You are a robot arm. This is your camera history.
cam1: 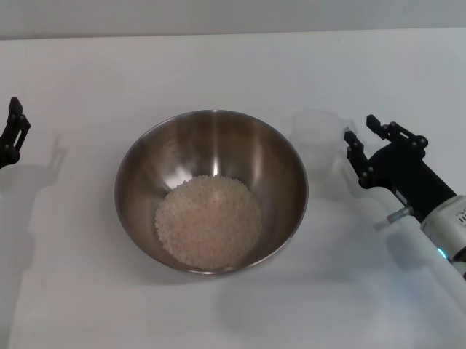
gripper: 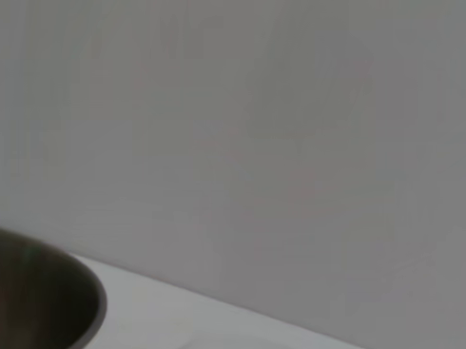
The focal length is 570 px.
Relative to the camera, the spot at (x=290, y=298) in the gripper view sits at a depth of 49.0 cm.
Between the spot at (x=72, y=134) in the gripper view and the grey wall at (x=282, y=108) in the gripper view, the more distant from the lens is the spot at (x=72, y=134) in the gripper view.
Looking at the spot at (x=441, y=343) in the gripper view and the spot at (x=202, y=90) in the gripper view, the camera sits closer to the spot at (x=441, y=343) in the gripper view.
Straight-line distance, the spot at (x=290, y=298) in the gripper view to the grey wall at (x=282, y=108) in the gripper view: 16.1 cm.
